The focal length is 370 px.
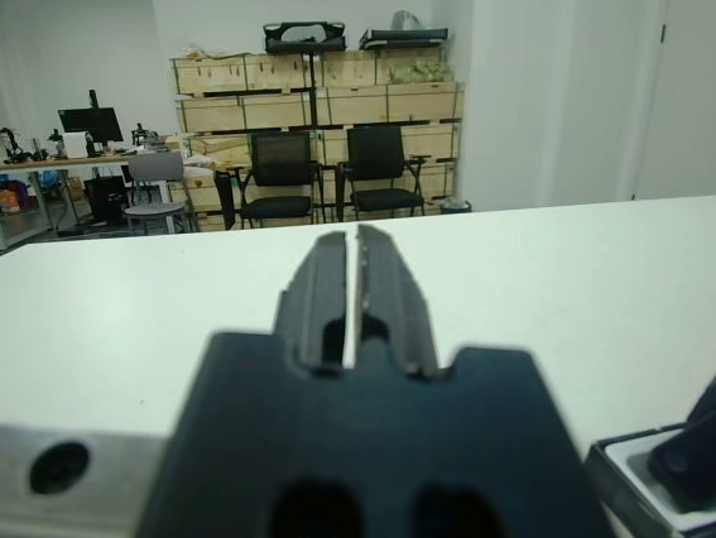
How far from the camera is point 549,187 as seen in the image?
268.6cm

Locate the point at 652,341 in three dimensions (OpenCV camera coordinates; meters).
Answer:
(0.237, 0.059, 0.306)

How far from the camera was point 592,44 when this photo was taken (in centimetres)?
234.7

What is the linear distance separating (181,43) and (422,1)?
6.166 ft

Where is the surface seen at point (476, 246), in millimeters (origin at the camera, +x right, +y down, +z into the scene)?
(170, -32, 541)

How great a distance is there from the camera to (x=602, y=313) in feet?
1.145

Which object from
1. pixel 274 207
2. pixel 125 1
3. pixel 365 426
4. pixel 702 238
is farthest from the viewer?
pixel 125 1

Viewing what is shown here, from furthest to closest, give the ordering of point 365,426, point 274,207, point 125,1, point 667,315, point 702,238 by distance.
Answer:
point 125,1 > point 274,207 > point 702,238 > point 667,315 > point 365,426

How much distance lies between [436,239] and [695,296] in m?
0.303

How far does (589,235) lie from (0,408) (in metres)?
0.691

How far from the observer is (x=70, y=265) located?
1.727 ft

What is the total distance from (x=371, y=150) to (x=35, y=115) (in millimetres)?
4150

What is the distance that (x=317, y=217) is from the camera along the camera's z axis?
2908 millimetres

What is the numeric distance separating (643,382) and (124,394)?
1.201 feet

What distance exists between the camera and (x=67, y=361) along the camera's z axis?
0.307 m

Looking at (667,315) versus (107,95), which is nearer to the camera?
(667,315)

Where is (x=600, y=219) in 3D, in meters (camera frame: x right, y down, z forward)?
(0.408, -0.084, 0.640)

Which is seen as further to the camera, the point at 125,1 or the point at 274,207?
the point at 125,1

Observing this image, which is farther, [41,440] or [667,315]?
[667,315]

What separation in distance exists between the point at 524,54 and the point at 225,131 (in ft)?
7.102

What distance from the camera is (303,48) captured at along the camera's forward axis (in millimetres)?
2688

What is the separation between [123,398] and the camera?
262 millimetres

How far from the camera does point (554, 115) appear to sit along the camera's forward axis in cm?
256.4
